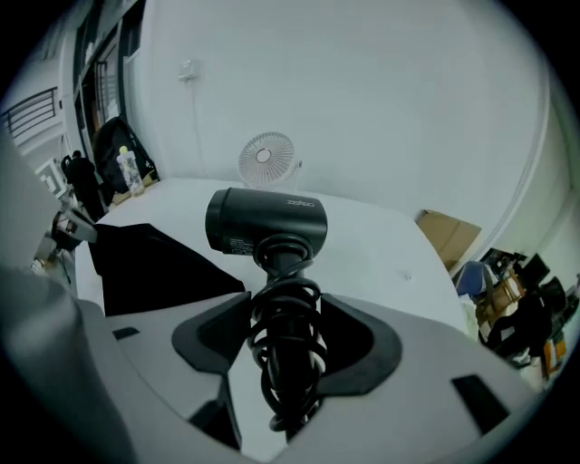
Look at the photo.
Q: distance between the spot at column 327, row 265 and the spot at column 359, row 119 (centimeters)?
48.0
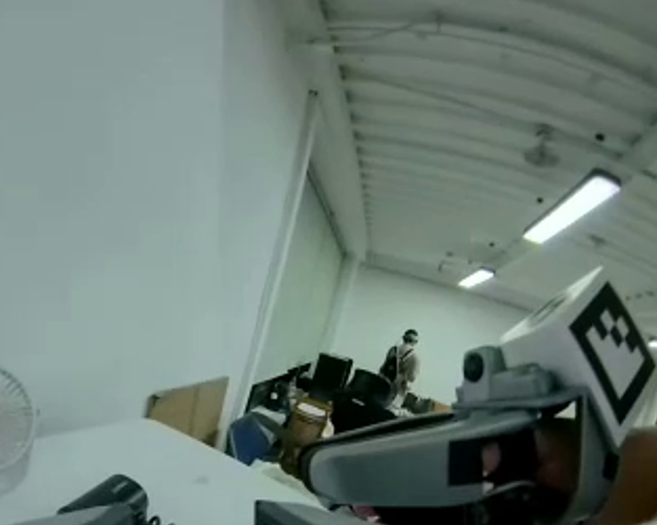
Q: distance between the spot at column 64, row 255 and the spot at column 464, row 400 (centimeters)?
69.5
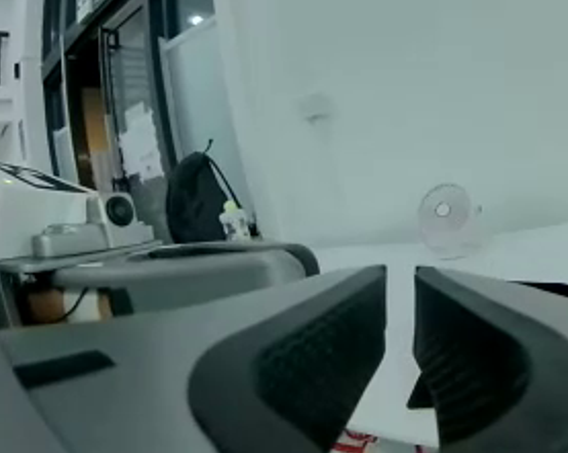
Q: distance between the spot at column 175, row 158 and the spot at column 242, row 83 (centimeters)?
107.5
